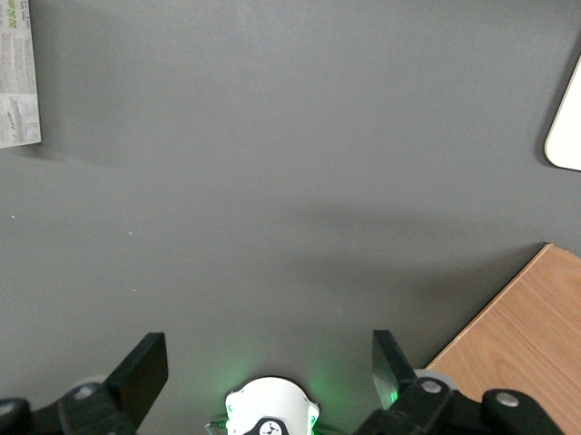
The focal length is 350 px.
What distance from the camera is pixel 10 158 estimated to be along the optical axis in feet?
1.856

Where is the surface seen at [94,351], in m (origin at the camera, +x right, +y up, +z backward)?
(-0.386, -0.251, -0.681)

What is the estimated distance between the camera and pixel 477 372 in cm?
54.9

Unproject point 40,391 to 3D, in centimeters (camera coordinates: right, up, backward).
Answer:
(-51.8, -34.9, -71.9)

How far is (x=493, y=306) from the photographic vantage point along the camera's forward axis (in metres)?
0.595

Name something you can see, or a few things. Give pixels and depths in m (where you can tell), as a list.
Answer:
- red cookie box (18,77): 0.508 m
- tray (567,136)

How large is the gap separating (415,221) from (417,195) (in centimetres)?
4.4

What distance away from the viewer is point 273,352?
0.666 meters

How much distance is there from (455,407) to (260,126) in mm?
487

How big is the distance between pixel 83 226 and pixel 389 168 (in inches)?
20.41

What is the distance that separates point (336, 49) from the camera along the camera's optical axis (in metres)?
0.495

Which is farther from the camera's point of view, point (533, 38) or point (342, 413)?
point (342, 413)

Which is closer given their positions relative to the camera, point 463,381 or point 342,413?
point 463,381

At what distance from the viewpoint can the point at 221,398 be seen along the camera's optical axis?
27.82 inches

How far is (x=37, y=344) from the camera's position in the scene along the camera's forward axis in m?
0.681

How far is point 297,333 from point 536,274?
40.9 cm

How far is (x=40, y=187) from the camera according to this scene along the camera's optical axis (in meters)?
0.579

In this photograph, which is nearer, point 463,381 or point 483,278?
point 463,381
